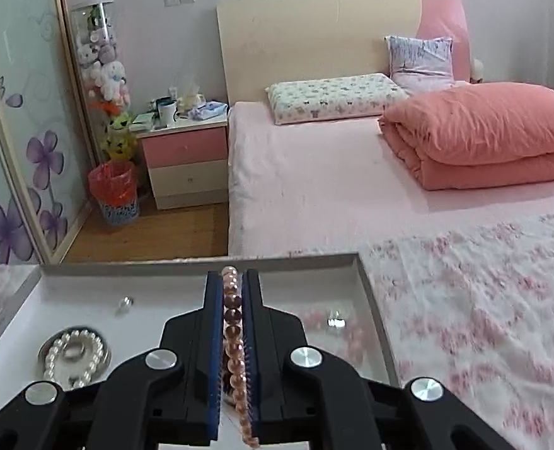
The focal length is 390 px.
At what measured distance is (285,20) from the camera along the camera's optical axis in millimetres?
1900

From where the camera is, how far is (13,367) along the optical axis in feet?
0.90

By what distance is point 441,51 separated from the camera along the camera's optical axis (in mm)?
1940

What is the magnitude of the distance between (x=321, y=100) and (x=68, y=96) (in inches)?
55.16

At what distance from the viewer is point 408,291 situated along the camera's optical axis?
348mm

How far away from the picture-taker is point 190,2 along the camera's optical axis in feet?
6.08

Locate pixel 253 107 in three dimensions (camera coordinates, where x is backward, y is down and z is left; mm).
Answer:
(-1989, -619, 121)

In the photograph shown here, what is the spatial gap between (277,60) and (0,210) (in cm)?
158.1

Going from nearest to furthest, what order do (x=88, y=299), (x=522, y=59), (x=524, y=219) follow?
1. (x=88, y=299)
2. (x=524, y=219)
3. (x=522, y=59)

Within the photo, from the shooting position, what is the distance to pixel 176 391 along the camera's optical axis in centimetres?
7.5

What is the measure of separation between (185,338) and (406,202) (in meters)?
1.09

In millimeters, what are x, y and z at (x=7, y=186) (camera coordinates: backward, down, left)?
(-1321, -137, 1107)

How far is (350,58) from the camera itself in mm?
2018

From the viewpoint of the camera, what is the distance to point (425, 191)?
113.9 centimetres

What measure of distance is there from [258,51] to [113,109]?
860mm

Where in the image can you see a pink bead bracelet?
(233, 343)

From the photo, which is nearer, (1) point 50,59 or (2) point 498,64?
(1) point 50,59
